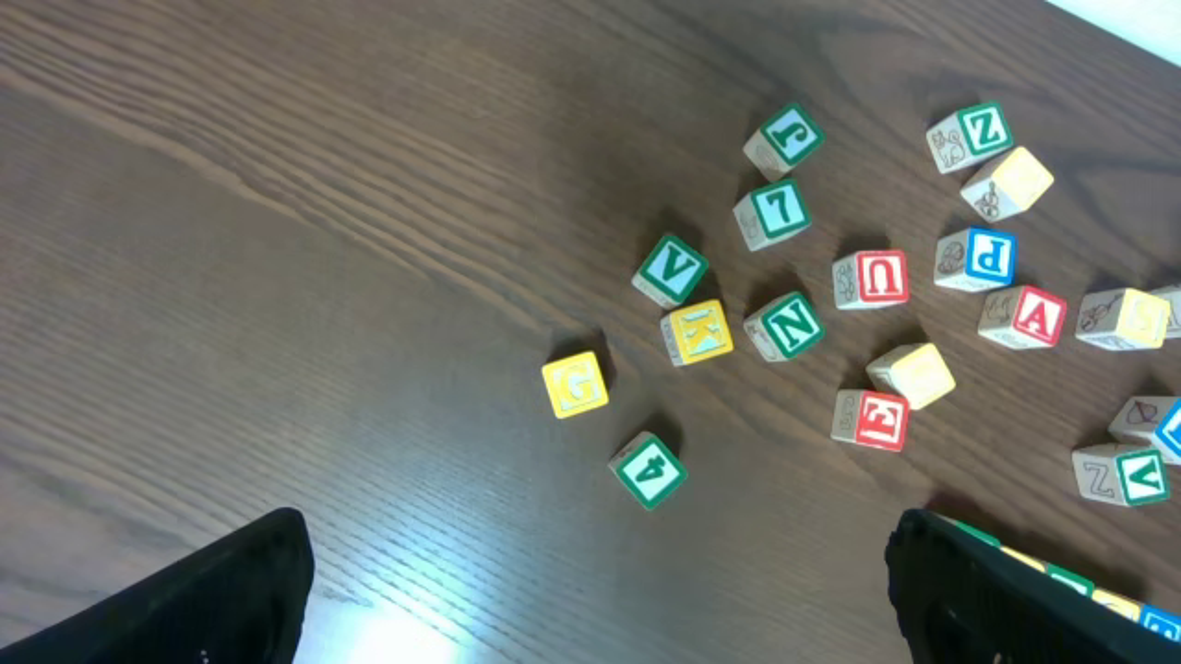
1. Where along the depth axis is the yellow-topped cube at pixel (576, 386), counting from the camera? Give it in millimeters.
The camera is 326 millimeters from the yellow-topped cube at pixel (576, 386).
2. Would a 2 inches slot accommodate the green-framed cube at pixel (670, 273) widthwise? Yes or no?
yes
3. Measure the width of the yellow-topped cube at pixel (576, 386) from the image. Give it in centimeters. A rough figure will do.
About 3 centimeters across.
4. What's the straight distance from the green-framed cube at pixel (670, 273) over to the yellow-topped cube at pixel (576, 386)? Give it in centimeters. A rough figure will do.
That's roughly 8 centimeters.
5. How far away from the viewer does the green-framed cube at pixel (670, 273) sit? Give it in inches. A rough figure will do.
Depth: 13 inches.
